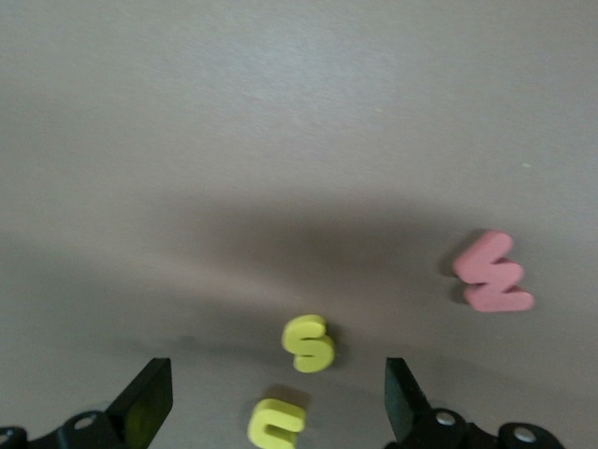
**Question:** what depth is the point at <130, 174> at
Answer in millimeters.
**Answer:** 158

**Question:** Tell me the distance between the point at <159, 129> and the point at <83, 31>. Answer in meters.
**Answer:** 0.048

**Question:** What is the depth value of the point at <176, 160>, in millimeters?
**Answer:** 155

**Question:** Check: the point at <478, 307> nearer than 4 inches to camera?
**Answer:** no

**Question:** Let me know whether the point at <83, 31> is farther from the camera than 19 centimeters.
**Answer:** no

